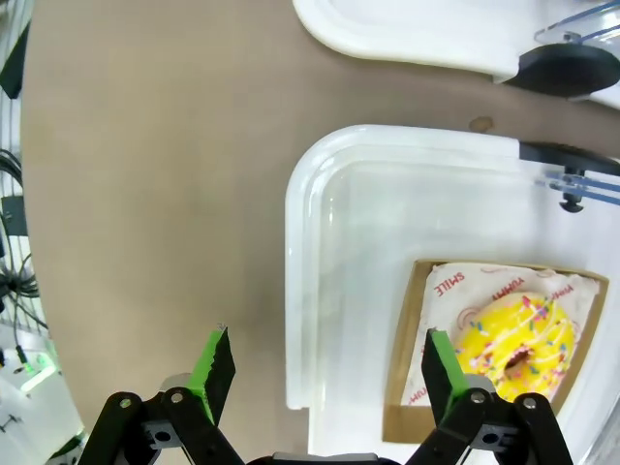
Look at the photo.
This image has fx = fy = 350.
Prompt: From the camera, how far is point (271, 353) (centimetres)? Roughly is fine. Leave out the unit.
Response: 24

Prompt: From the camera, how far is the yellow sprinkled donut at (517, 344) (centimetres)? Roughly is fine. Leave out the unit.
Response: 18

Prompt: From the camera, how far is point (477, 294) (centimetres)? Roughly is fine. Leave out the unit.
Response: 21

